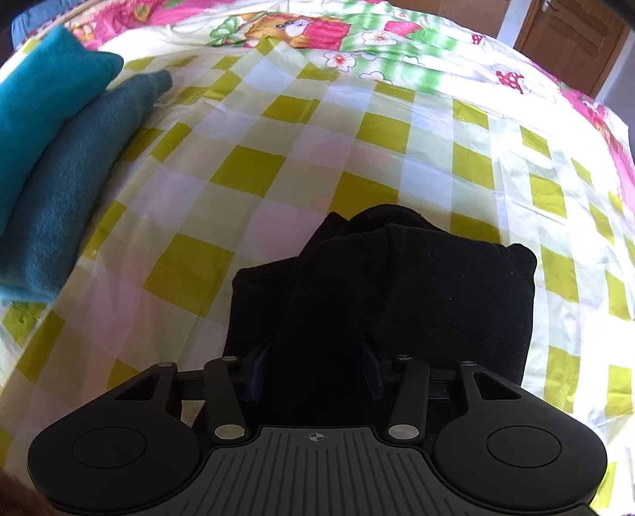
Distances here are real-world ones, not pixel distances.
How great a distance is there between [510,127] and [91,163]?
0.508 meters

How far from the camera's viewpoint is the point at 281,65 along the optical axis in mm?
334

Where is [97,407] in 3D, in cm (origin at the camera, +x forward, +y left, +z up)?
(5.2, 5.4, -3.2)

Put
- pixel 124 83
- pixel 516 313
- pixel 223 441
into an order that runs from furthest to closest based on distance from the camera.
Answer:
pixel 124 83 → pixel 516 313 → pixel 223 441

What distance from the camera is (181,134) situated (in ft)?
0.829

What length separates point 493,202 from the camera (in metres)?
0.268

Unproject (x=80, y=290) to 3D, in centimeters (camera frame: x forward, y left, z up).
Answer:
(17.0, 18.0, -1.1)

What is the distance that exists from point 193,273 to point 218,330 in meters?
0.048

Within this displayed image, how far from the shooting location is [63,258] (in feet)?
0.580

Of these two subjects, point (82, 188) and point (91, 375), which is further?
point (82, 188)

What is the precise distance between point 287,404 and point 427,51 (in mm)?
572

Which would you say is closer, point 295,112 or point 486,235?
point 486,235

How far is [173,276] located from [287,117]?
21.2cm

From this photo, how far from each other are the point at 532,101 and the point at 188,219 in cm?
52.9

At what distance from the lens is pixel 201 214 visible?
22.7 cm

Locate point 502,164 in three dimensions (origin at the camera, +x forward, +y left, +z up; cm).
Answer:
(29.4, -22.5, 13.6)

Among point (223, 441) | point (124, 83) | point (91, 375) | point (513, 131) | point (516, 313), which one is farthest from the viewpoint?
point (513, 131)

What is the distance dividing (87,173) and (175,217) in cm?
10.2

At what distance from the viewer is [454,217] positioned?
0.830 ft

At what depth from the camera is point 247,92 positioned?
307mm

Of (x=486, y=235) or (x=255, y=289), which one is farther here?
(x=486, y=235)

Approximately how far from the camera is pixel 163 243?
21.0 centimetres

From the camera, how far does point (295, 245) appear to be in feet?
0.737
